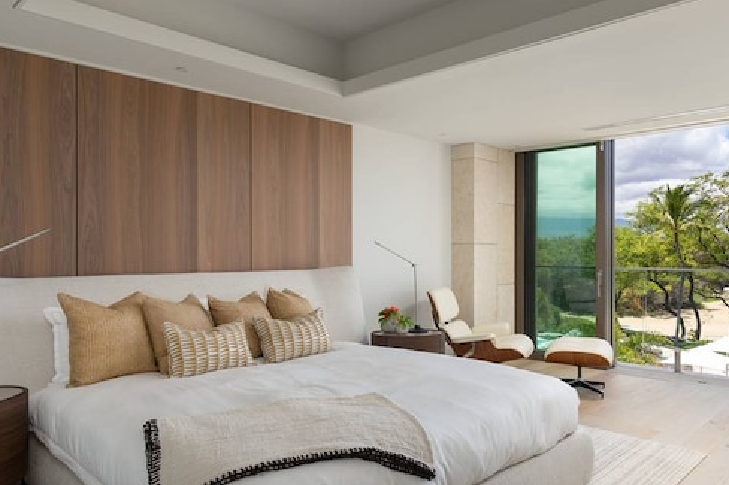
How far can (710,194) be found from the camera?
330 inches

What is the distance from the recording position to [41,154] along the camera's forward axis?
11.2ft

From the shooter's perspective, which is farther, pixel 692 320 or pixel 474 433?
pixel 692 320

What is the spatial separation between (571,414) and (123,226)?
3.02m

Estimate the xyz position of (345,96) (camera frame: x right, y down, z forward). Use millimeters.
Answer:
(-143, -1136, 4290)

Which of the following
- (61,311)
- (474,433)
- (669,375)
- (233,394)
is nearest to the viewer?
(474,433)

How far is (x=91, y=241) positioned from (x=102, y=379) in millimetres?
1050

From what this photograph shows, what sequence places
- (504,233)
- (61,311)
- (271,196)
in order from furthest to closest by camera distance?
1. (504,233)
2. (271,196)
3. (61,311)

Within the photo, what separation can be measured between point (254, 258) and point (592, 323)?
12.8ft

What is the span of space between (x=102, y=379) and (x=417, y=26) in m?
3.03

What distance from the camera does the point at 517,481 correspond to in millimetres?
2375

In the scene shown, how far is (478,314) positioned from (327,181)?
2394 mm

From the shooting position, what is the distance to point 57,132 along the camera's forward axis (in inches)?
137

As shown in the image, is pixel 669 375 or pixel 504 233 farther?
pixel 504 233

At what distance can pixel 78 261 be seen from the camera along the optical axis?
3.53 meters

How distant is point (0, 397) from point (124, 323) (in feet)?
2.21

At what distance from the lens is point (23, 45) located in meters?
3.31

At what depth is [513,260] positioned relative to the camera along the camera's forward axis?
21.9 ft

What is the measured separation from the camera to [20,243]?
3.27 metres

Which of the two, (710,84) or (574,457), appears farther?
(710,84)

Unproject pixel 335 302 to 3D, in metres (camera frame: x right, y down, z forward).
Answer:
(-0.24, 0.51, 4.64)

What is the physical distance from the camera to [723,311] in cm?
756

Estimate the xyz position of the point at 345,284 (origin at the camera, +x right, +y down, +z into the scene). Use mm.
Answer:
(-160, 366, 4755)
